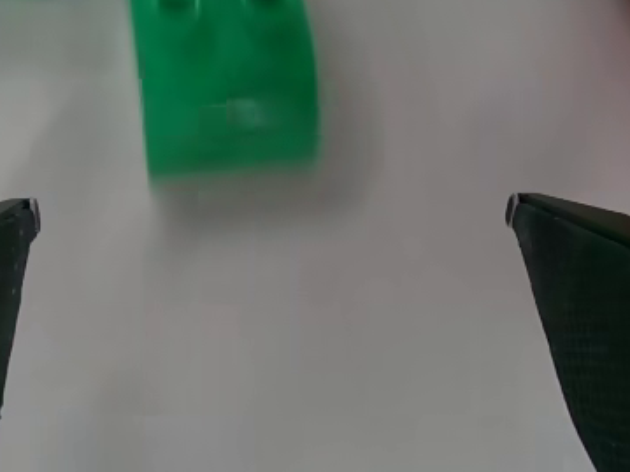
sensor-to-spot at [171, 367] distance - 12.4 centimetres
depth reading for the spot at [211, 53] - 12.8 centimetres
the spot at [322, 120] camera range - 14.1 centimetres
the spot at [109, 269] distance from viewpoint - 12.8 centimetres
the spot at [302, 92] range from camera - 13.0 centimetres
